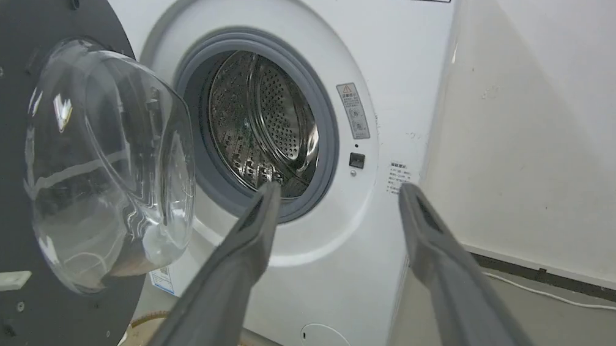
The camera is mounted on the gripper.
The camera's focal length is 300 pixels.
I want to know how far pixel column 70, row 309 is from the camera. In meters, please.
0.294

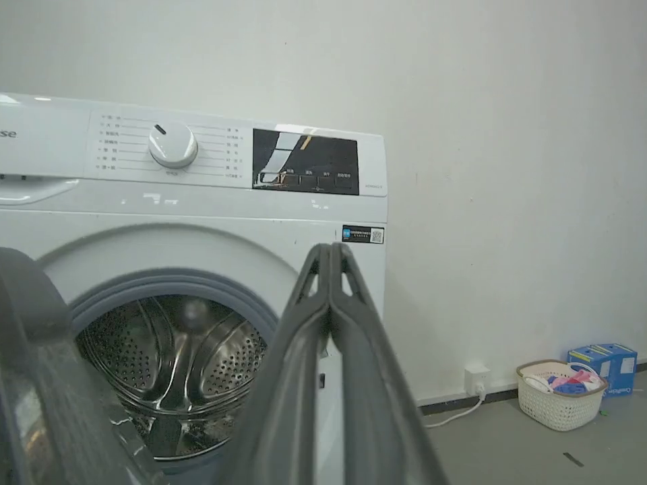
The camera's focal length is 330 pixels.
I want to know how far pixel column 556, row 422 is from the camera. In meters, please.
1.068

